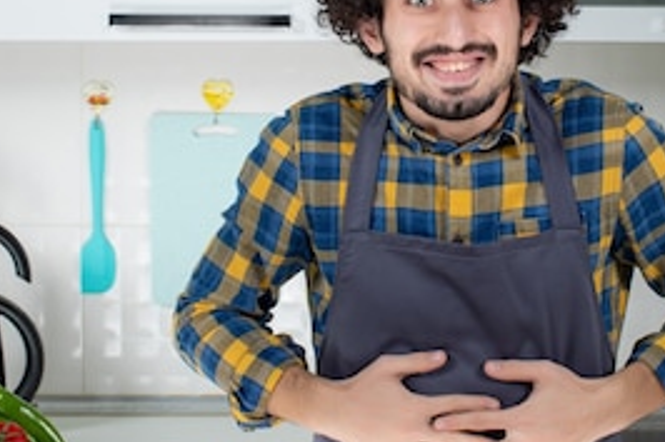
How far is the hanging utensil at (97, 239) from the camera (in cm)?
291.8
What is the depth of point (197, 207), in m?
2.924
